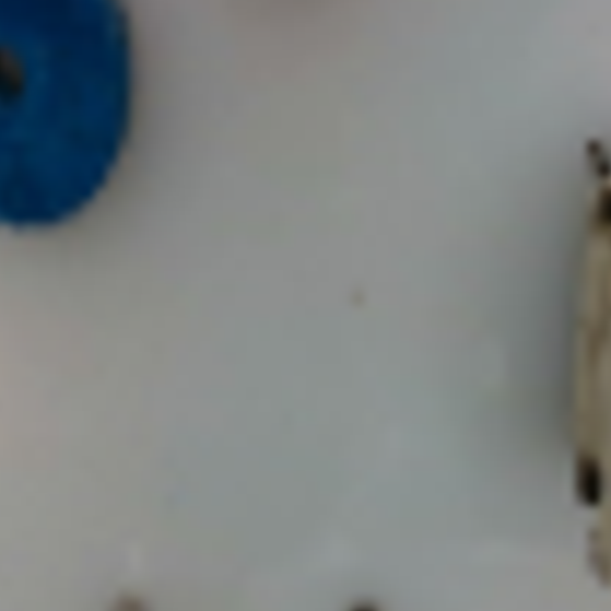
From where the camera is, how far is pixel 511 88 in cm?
23.7

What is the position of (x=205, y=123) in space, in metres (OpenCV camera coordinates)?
(-0.029, -0.053, 0.254)

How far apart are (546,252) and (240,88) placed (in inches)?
3.98

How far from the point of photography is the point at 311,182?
25.5 centimetres

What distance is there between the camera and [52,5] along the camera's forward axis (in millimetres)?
236

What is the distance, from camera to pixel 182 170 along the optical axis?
26.0cm

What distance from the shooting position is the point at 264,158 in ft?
0.838

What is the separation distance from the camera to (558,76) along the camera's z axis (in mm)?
234

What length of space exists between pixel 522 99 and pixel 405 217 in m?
0.048

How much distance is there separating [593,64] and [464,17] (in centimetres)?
3.9

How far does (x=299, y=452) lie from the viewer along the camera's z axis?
285 millimetres

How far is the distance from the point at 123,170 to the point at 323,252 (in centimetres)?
6.6

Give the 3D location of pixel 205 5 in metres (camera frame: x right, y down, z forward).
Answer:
(-0.029, -0.086, 0.243)

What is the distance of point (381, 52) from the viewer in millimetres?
239

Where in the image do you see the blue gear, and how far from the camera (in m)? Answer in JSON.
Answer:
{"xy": [17, 52], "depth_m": 0.242}
